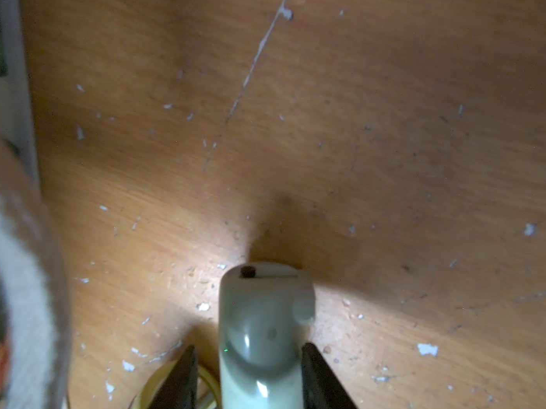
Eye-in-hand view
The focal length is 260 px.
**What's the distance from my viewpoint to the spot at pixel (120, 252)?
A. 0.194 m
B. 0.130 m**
B. 0.130 m

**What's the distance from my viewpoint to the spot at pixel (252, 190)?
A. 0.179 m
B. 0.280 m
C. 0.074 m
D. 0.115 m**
D. 0.115 m

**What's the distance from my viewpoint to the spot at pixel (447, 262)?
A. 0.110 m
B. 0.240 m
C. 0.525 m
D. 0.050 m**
A. 0.110 m

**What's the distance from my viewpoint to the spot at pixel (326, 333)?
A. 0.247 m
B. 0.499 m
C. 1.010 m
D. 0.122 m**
D. 0.122 m

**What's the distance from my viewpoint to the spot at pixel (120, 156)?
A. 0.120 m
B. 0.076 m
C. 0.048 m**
A. 0.120 m

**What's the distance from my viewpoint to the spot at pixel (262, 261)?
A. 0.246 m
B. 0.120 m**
B. 0.120 m

